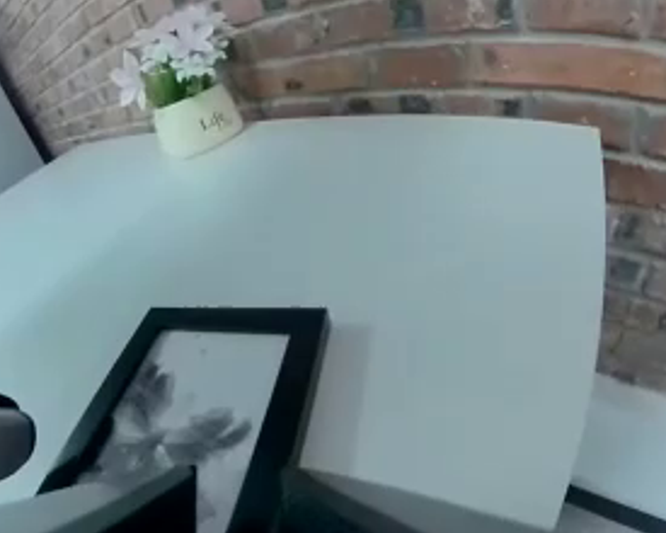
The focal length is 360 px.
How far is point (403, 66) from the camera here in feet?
1.373

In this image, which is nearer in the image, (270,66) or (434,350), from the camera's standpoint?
(434,350)

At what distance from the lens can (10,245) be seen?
39.0cm

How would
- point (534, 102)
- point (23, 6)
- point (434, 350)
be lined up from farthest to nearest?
point (23, 6) > point (534, 102) > point (434, 350)

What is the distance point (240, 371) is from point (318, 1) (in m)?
0.453

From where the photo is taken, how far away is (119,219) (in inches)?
14.07

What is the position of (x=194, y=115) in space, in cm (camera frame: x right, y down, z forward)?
(-17.5, -20.6, 44.4)

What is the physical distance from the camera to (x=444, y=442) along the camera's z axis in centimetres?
13.1

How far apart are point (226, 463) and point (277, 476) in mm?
21

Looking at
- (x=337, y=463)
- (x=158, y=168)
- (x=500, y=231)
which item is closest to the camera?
(x=337, y=463)

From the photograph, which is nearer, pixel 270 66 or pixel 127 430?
pixel 127 430

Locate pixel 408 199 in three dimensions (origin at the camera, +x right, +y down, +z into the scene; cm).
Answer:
(5.6, -4.9, 27.3)

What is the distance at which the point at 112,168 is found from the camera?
55.1 cm

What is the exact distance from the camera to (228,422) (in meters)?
0.139

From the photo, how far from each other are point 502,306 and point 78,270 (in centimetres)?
33.8

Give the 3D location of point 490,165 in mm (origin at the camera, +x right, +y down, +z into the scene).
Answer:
(129, -81, 295)

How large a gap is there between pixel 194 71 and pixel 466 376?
425mm

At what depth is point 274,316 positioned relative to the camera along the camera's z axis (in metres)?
0.182

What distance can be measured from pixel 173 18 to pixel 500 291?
490 mm

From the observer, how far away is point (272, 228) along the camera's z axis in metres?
0.275

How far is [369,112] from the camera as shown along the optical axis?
0.478 metres

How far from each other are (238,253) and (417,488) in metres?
0.192

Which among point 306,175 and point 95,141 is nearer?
point 306,175
